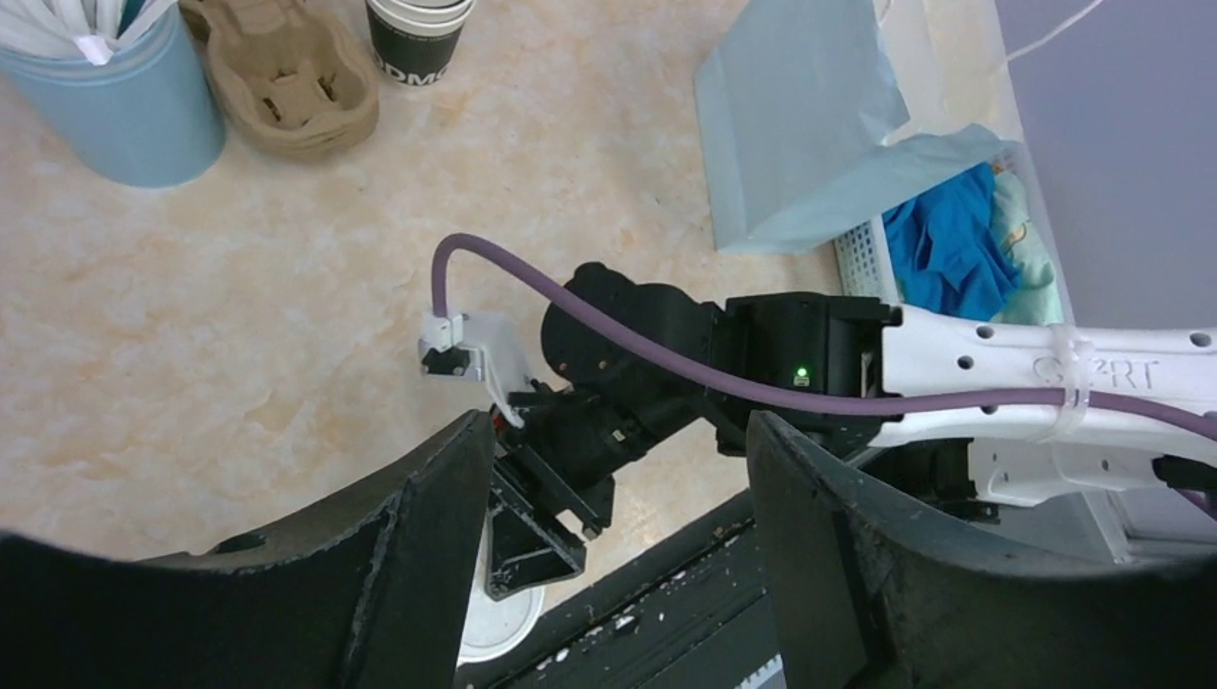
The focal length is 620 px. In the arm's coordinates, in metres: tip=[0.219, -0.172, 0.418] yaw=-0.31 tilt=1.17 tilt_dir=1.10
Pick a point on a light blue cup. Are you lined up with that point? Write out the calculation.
Light blue cup: at (132, 114)
Spot straight below the gripper: (447, 489)
Offset right in the picture ≈ -0.227 m
Offset up in the picture ≈ 0.229 m
Picture right, in the arm's axes = (cos(yaw), sin(yaw)) = (cos(-0.31), sin(-0.31)) = (0.952, -0.305)
Picture up, in the arm's axes = (-sin(yaw), cos(yaw)) = (0.305, 0.952)
Move = offset right * picture right + offset up * picture up = -0.227 * (0.952, -0.305) + 0.229 * (0.305, 0.952) = (-0.146, 0.287) m
New position = tip + move = (0.219, -0.172) + (-0.146, 0.287) = (0.073, 0.115) m
Distance to move = sqrt((-0.146)^2 + 0.287^2) = 0.322 m
Lined up (within 0.02 m)? 0.322 >= 0.02, so no
